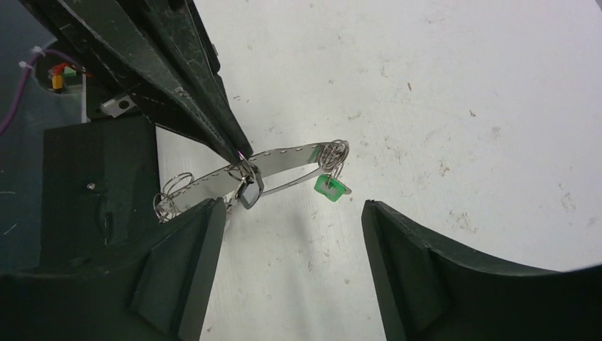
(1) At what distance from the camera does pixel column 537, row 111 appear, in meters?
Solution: The camera is 0.425 meters from pixel column 537, row 111.
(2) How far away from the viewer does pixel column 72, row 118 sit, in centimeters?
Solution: Close to 39.1 centimeters.
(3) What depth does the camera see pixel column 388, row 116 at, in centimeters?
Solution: Its depth is about 41.3 centimeters.
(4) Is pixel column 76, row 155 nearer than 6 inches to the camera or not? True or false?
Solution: False
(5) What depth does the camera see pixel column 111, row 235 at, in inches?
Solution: Around 13.6 inches.
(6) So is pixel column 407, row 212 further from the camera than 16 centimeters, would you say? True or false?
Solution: True
